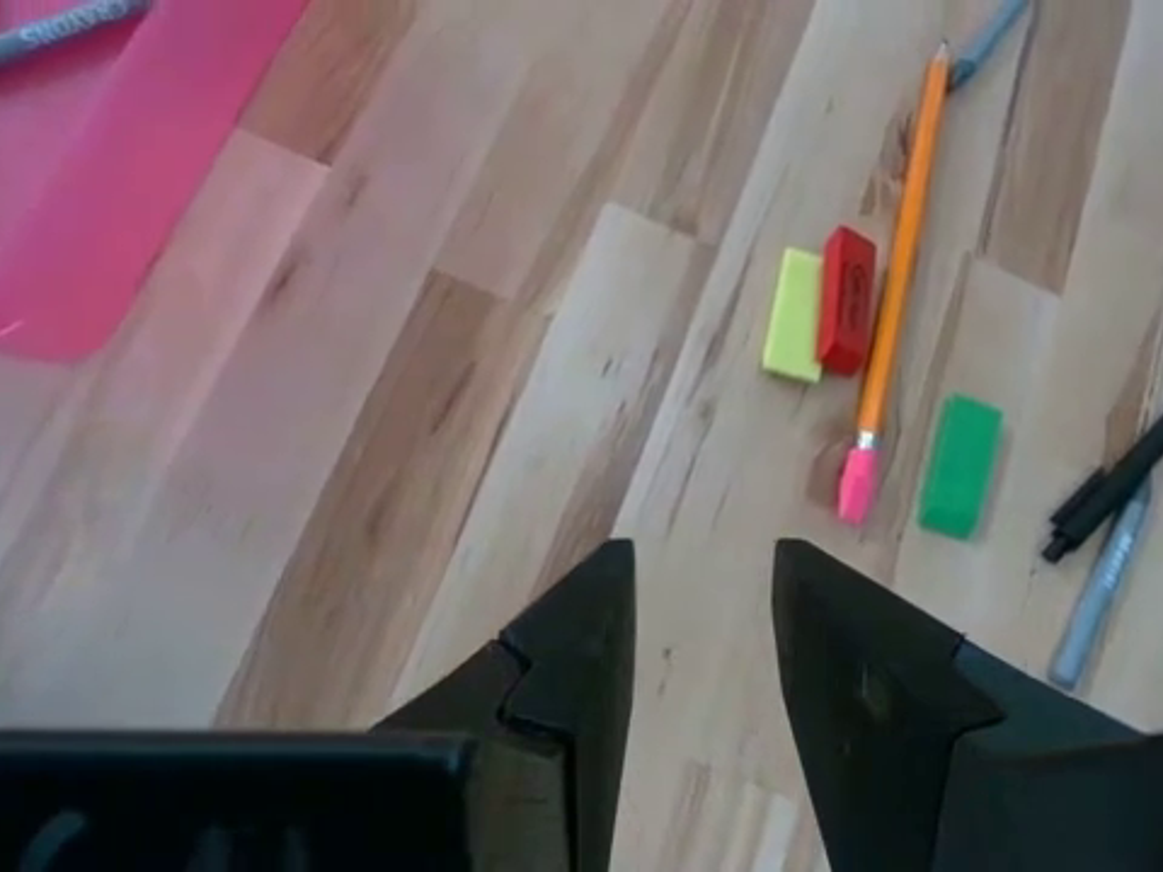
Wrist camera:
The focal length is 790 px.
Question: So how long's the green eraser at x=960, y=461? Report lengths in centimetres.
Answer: Around 5.1 cm

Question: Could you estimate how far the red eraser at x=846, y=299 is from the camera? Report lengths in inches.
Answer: Around 10.8 in

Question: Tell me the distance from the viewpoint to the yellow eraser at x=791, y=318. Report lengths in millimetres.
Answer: Around 280 mm

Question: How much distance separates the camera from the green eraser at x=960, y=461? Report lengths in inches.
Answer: Around 11.0 in

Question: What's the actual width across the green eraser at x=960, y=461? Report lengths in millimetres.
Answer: Around 23 mm

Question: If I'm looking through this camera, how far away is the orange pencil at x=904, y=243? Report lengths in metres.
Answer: Around 0.293 m

